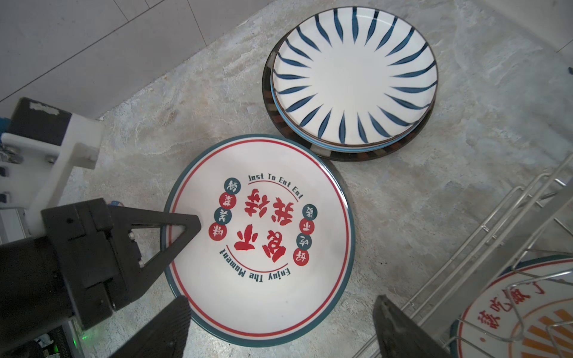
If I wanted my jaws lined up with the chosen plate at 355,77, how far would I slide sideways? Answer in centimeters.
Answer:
Just about 10.0 centimetres to the right.
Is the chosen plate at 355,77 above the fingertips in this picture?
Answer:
Yes.
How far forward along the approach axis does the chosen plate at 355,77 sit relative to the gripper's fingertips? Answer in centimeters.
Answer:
The chosen plate at 355,77 is 23.6 centimetres ahead.
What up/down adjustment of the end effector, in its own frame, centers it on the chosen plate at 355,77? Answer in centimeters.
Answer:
Moving 9.3 centimetres up aligns it.
